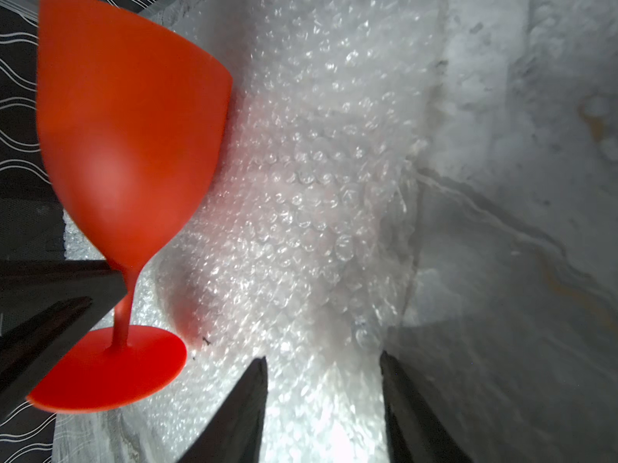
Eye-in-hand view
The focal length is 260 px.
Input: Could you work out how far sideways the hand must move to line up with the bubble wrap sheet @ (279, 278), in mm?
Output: 25 to the left
